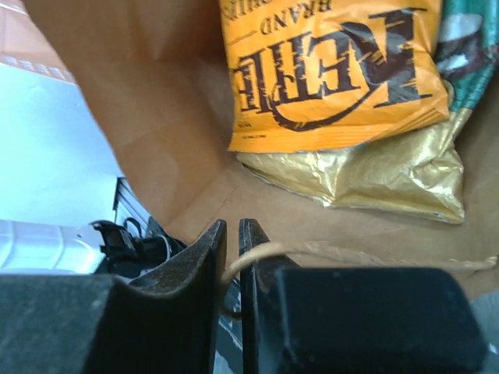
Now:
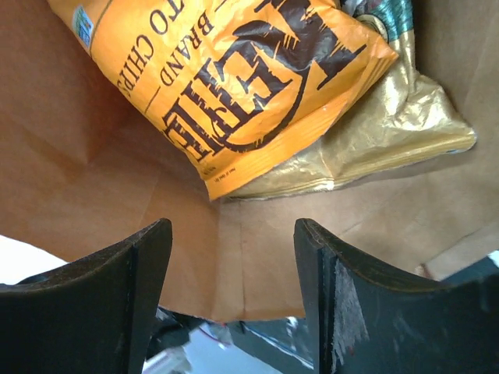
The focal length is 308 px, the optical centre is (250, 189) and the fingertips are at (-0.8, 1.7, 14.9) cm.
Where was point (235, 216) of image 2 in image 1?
[235, 180]
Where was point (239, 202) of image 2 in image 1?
[247, 172]
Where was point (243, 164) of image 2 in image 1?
[275, 136]
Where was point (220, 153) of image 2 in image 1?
[263, 115]
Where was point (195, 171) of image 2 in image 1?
[232, 119]
